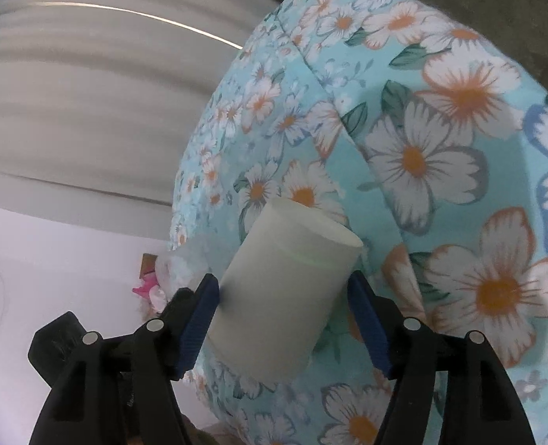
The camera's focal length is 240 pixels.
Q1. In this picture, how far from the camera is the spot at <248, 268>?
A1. Its depth is about 0.103 m.

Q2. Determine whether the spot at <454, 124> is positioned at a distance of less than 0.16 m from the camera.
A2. Yes.

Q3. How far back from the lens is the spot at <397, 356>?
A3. Somewhere near 0.061 m.

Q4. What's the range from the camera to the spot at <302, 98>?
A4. Close to 0.174 m.

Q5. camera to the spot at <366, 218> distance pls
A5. About 0.114 m from the camera.

